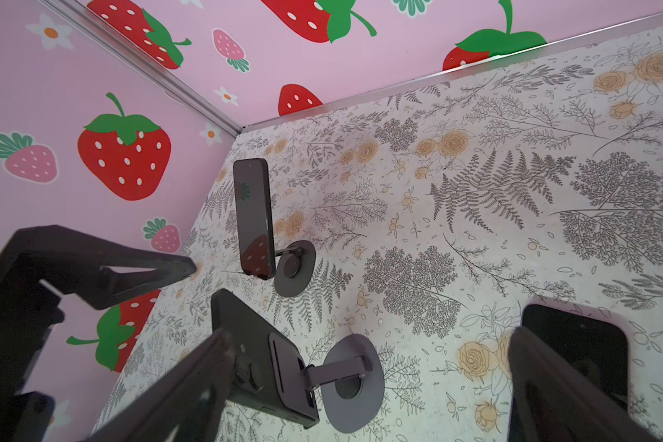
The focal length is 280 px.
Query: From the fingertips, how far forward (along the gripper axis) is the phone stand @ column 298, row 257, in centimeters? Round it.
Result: 29
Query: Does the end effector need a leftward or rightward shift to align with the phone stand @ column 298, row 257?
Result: left
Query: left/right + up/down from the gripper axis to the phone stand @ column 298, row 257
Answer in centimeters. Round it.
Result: left: 12, down: 20
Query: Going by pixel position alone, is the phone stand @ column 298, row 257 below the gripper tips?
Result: no
